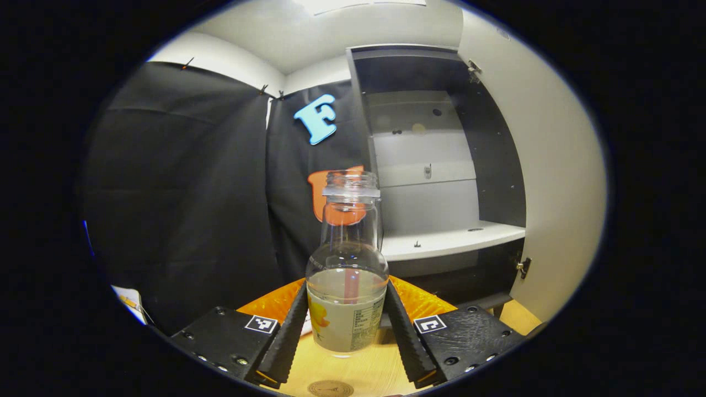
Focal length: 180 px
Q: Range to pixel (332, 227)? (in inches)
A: From the lens, pixel (332, 227) is about 4.4 inches away.
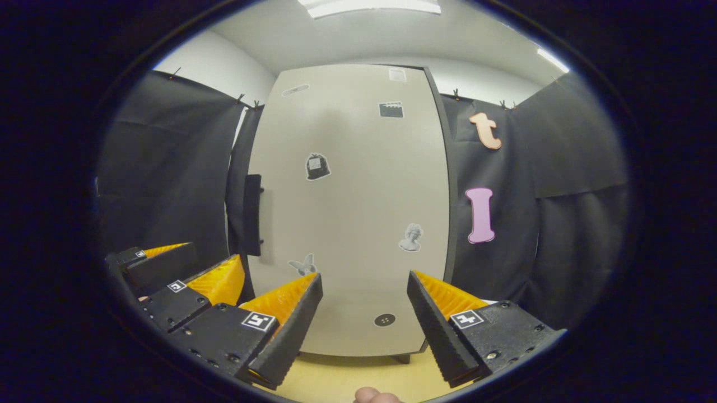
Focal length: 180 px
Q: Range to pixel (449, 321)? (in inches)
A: From the lens, pixel (449, 321) is about 2.6 inches away.
